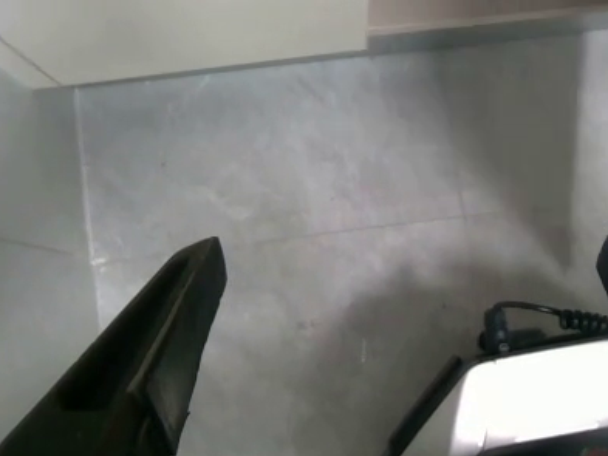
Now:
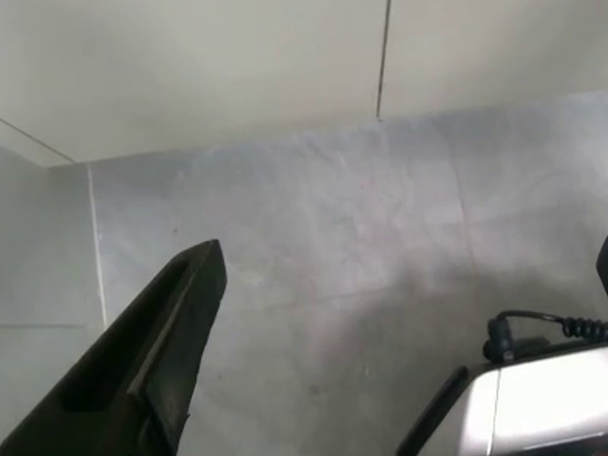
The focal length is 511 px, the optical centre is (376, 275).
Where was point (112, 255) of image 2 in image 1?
[99, 188]
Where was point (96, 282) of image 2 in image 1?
[84, 213]
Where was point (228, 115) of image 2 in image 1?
[216, 31]
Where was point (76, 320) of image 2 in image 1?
[62, 247]
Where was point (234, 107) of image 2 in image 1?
[222, 22]
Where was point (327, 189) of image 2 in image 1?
[317, 126]
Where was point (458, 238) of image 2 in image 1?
[448, 179]
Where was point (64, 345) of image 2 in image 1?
[49, 268]
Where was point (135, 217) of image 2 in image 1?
[123, 149]
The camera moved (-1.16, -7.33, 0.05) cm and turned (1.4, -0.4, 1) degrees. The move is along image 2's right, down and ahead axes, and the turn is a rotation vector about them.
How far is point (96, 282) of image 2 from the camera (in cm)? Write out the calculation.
In image 1: (84, 213)
Lens distortion: small
Corrected for the turn = (84, 213) rotated by (-1.4, 0.4, -1) degrees = (89, 231)
Shift in y = 231 − 282 = -51 px
Pixels from centre = 231 − 275 = -44 px
Depth = (focal length × move down − pixels from centre × move ahead) ÷ shift = (511 × (-7.33) − (-44) × 0.05) ÷ (-51) = (-3745.63 − (-2.2)) ÷ (-51) = -3743.43 ÷ (-51) = 73.4 cm
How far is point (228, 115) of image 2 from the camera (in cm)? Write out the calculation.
In image 1: (216, 31)
Lens distortion: small
Corrected for the turn = (216, 31) rotated by (-1.4, 0.4, -1) degrees = (218, 49)
Shift in y = 49 − 115 = -66 px
Pixels from centre = 49 − 275 = -226 px
Depth = (focal length × move down − pixels from centre × move ahead) ÷ shift = (511 × (-7.33) − (-226) × 0.05) ÷ (-66) = (-3745.63 − (-11.3)) ÷ (-66) = -3734.33 ÷ (-66) = 56.6 cm
